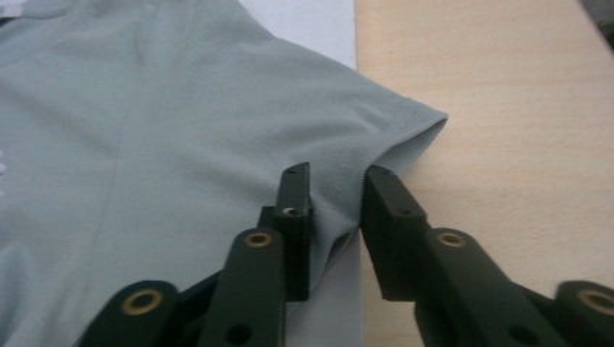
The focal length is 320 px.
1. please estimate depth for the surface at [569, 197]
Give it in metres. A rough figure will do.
0.12 m.
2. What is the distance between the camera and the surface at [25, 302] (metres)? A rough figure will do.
0.10 m.
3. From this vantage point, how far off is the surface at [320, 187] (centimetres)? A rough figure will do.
10 cm.
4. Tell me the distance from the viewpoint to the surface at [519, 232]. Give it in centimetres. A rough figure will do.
11 cm.
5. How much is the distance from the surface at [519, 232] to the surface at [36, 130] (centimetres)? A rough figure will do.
23 cm.
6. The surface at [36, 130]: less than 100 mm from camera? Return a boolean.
False
